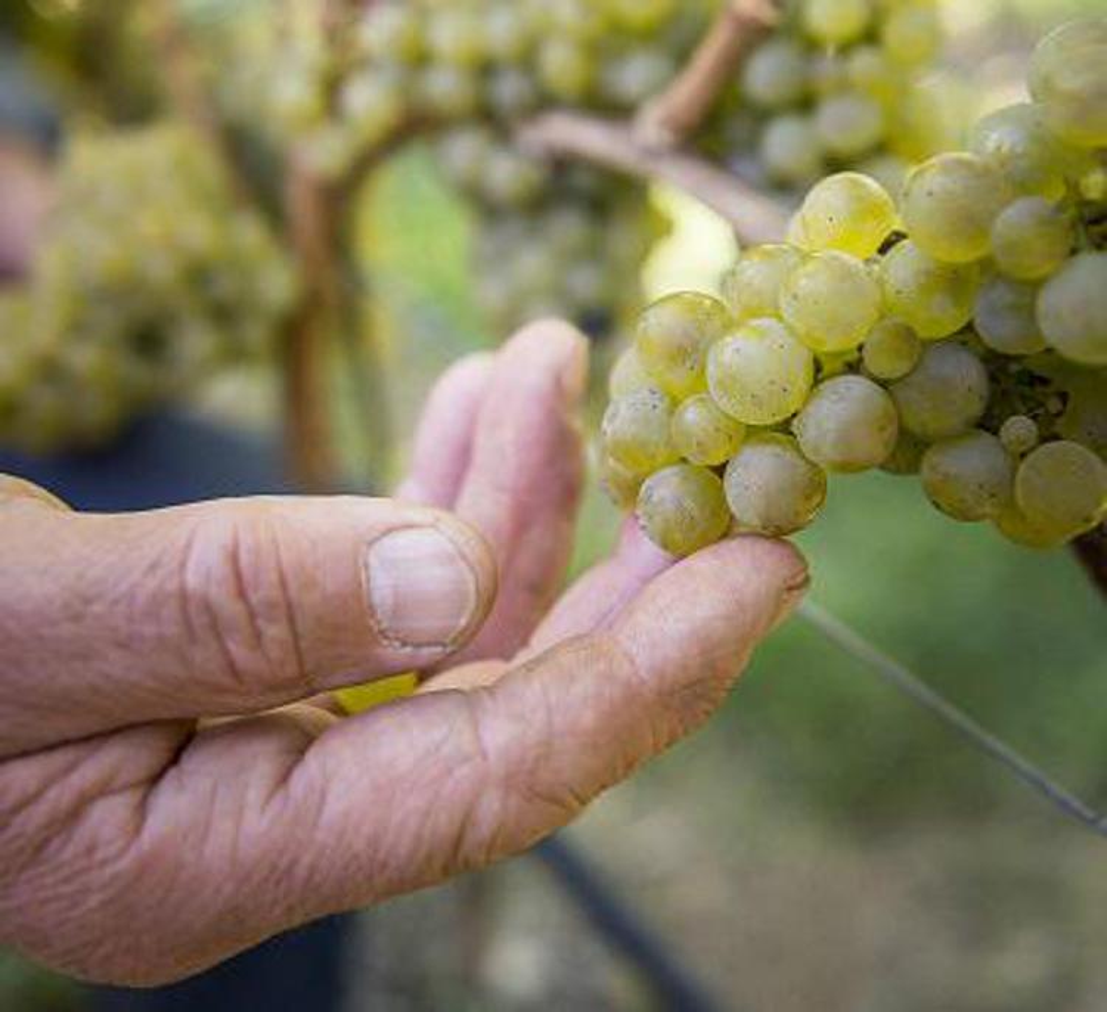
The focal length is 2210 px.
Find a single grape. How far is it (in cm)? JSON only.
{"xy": [760, 372], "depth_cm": 27.0}
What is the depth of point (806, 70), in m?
0.382
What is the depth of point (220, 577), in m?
0.273
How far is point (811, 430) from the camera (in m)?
0.270
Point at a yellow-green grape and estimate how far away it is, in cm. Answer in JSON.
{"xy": [954, 205], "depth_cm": 26.1}
